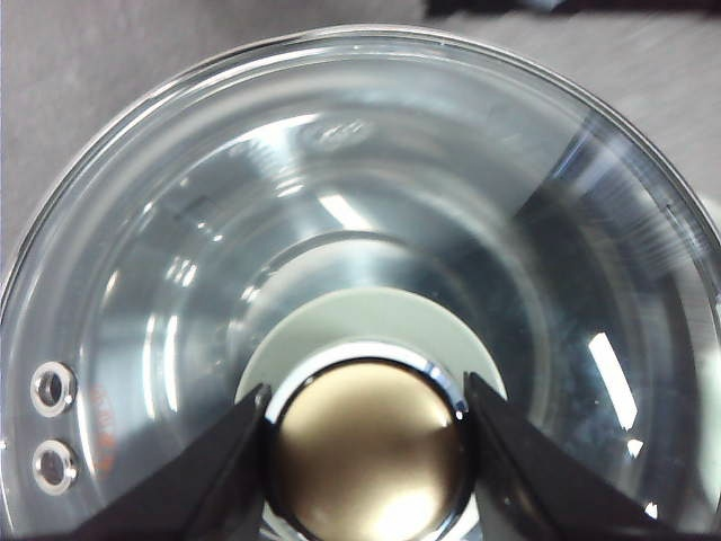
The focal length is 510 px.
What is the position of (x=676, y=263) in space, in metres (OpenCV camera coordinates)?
(0.106, -0.002, 0.181)

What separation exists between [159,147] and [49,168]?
18.2 centimetres

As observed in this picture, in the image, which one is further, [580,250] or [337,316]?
[580,250]

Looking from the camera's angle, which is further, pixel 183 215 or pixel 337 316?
pixel 183 215

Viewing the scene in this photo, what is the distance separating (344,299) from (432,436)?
1.56 inches

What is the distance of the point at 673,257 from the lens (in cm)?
18.0

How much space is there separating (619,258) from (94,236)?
19.3 cm

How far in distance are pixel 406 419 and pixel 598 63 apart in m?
0.32

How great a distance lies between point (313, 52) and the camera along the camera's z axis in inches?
6.82

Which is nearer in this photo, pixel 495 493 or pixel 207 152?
pixel 495 493

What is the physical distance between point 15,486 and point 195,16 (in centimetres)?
27.5

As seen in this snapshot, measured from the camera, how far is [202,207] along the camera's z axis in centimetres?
20.3

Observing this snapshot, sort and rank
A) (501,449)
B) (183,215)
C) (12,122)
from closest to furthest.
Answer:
(501,449) < (183,215) < (12,122)

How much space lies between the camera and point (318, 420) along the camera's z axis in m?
0.10

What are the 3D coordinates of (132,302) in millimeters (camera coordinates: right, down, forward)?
(-95, 13, 200)

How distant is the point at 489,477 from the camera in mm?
100

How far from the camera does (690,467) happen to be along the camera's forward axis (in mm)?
176

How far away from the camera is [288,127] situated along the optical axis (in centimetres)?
19.3

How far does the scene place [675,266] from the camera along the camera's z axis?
0.18 metres

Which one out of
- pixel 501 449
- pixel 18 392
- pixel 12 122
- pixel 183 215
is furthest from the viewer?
pixel 12 122

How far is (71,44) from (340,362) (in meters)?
0.32

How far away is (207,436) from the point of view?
97mm

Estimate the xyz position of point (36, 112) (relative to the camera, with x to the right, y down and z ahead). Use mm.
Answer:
(-208, -97, 316)
